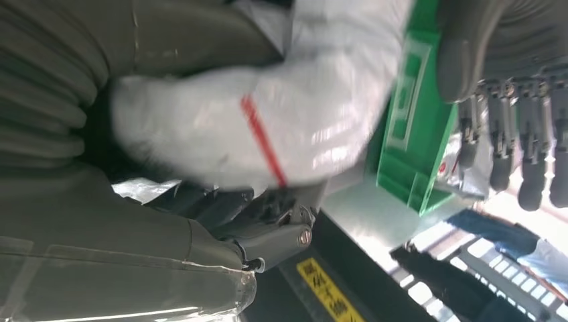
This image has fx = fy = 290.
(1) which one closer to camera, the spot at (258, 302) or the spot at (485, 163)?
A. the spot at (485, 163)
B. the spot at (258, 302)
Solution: B.
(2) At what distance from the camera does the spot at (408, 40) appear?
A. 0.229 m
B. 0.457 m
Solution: B.
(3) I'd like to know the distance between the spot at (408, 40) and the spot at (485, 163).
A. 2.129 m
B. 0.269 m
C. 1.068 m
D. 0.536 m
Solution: B.
